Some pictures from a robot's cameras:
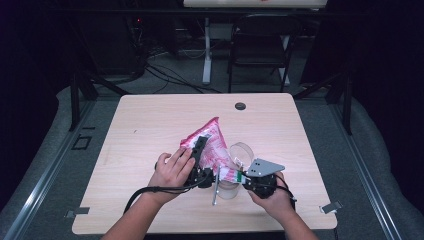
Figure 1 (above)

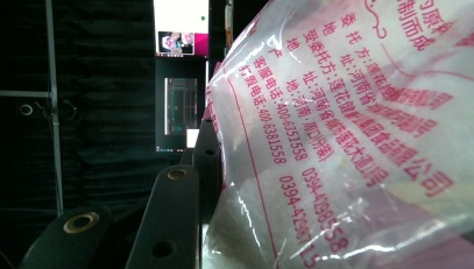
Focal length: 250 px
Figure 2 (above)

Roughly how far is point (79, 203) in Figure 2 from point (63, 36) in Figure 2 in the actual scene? I get 1.34 m.
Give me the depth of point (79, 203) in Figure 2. Estimated at 2.11 m.
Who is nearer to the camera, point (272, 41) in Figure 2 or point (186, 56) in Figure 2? Point (272, 41) in Figure 2 is nearer the lens.
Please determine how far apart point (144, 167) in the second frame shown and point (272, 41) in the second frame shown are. I get 2.14 m.
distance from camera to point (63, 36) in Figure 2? Roughly 1.91 m.
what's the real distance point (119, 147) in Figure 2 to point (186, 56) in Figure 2 Close to 0.93 m.
